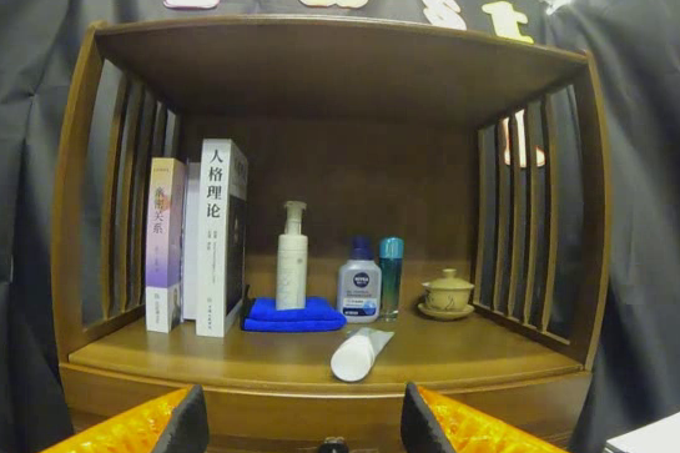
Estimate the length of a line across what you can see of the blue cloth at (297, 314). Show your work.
True size ≈ 12.4 cm
Opposite edges: (247, 314), (342, 314)
Apparent size = 342 − 247 = 95 px
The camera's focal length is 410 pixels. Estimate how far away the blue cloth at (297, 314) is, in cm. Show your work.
Distance = focal length × true size ÷ apparent size = 410 × 12.4 ÷ 95 = 53.5 cm
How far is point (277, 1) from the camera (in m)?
1.18
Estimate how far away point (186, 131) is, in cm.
68.0
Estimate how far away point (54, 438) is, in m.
0.66
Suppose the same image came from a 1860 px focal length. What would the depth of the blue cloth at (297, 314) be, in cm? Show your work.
Distance = focal length × true size ÷ apparent size = 1860 × 12.4 ÷ 95 = 242.8 cm
